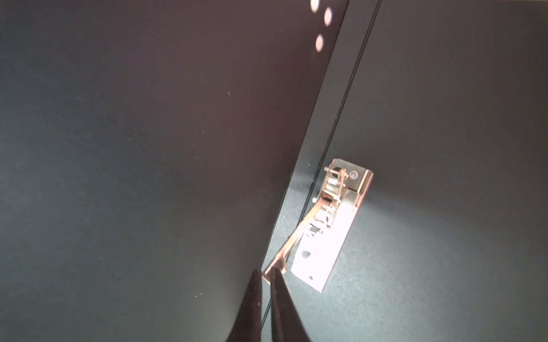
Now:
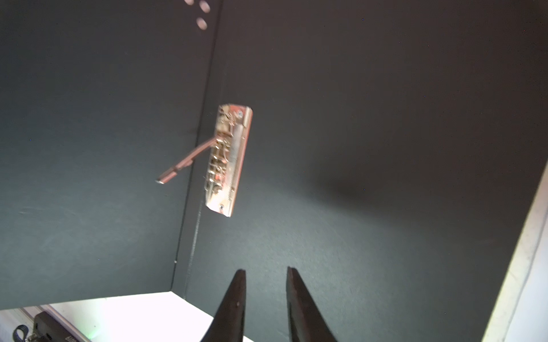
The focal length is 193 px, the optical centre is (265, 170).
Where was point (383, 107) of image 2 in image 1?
out of view
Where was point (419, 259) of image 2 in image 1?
out of view
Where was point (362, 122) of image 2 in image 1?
out of view
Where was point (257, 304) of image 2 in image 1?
out of view
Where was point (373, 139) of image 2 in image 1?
out of view
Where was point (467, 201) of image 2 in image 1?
out of view
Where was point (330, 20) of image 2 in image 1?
out of view
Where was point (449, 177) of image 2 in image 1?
out of view
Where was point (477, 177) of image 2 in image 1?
out of view
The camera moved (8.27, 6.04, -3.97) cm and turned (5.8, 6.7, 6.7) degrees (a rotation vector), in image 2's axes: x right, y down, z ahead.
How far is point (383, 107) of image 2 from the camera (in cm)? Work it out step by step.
Same point in image 1: out of view, so can't triangulate
Depth: about 14.4 cm
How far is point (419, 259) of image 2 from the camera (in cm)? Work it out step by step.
Same point in image 1: out of view, so can't triangulate
Depth: about 14.0 cm
